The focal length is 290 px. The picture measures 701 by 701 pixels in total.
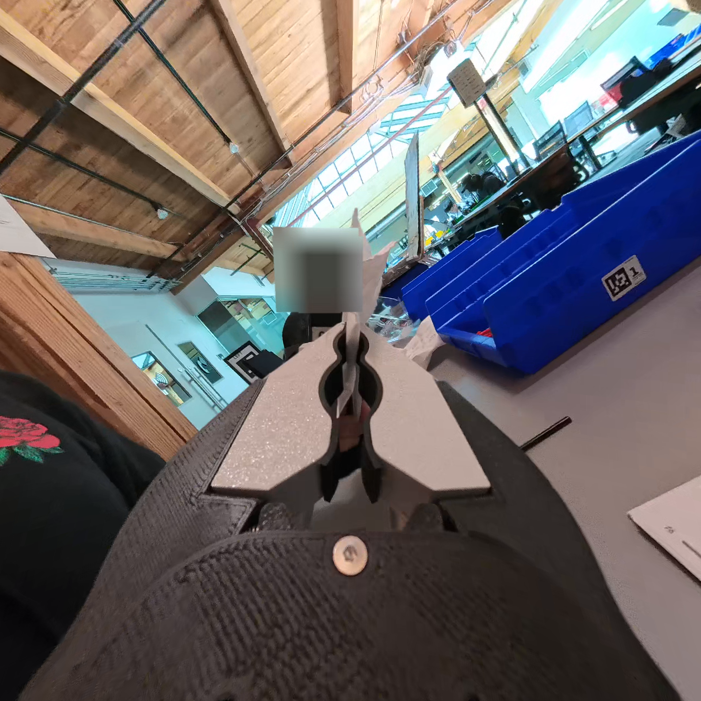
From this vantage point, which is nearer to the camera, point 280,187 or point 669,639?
point 669,639

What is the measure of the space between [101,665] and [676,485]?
0.243 metres

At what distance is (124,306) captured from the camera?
12.819ft

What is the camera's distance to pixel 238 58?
292.3cm

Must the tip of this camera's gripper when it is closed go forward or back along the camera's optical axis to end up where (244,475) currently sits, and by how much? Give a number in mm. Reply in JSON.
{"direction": "back", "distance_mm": 86}

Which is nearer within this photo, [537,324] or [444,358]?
[537,324]

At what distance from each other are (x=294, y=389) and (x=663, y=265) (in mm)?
409

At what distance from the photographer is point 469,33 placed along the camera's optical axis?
449.5cm

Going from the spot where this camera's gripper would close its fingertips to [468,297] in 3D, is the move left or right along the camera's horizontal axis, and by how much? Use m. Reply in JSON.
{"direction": "right", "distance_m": 0.197}

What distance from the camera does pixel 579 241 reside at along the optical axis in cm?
28.4

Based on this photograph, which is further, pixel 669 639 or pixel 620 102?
pixel 620 102

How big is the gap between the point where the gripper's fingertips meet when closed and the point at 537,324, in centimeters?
24.5

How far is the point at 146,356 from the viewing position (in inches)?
148.54

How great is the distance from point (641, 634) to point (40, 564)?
333 mm

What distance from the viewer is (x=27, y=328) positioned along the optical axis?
608 millimetres

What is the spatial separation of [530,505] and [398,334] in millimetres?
809

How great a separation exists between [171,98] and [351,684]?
4128mm

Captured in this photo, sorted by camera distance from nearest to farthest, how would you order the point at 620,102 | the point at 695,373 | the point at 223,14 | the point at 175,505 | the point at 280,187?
the point at 175,505
the point at 695,373
the point at 223,14
the point at 620,102
the point at 280,187

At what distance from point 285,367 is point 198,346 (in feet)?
17.372

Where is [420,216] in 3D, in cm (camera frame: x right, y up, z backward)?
(26.8, 51.0, -112.0)

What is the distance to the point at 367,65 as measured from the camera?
4159mm

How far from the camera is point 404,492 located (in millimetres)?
68

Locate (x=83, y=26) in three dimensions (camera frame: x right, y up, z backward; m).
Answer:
(-1.818, 2.211, -2.005)

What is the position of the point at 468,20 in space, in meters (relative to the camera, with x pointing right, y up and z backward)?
(1.772, 4.948, -4.412)

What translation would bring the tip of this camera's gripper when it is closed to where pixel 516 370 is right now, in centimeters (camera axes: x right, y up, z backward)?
(19.4, -3.8, -19.2)

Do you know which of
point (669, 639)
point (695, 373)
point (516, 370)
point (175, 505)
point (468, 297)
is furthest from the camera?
point (468, 297)

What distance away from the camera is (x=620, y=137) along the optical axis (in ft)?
14.992
